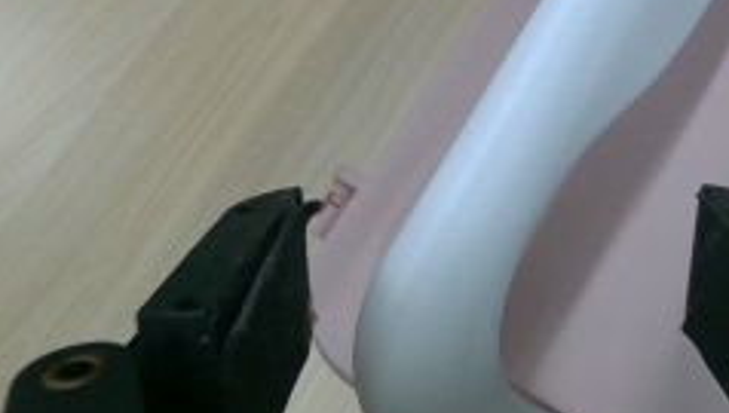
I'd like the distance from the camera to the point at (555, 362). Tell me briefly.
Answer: About 14.0 cm from the camera.
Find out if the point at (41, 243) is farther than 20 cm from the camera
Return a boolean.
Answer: true
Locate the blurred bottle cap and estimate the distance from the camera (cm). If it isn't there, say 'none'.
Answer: none
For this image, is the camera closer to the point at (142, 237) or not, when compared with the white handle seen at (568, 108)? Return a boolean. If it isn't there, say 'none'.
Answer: false
